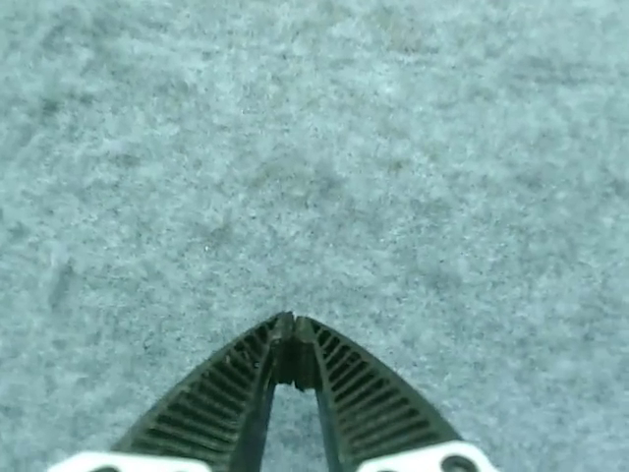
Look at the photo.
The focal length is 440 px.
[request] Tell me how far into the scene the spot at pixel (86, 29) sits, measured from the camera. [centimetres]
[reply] Depth: 16.2 centimetres.
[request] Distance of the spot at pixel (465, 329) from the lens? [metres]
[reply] Somewhere near 0.146 metres.
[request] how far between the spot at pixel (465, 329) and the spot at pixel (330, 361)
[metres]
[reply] About 0.060 metres, straight-line.
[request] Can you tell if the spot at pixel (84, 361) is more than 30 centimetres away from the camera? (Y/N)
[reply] N.
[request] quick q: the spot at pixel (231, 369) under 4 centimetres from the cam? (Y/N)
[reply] N.
